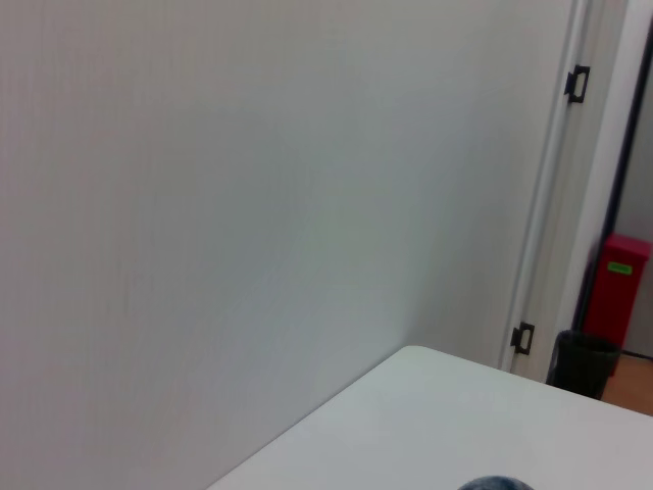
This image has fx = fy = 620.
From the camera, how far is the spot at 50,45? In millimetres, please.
314 millimetres
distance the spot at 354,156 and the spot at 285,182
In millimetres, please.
123 millimetres
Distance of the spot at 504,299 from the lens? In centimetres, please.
139.8 centimetres
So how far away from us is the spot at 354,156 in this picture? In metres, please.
0.626 metres
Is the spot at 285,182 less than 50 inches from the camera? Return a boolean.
True
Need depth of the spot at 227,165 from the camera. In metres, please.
0.457 metres
